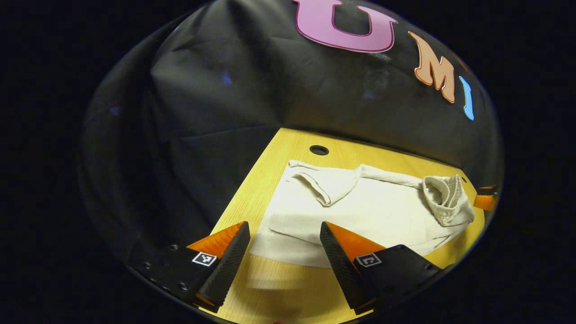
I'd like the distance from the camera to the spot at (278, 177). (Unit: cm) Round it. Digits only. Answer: 28
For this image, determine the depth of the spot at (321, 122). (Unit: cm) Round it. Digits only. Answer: 44
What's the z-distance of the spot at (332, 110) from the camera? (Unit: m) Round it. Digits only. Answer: 0.40
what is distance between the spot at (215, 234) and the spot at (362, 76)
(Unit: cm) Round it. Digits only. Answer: 49
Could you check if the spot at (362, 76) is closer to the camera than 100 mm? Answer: No.
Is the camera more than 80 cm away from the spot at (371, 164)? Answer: No.
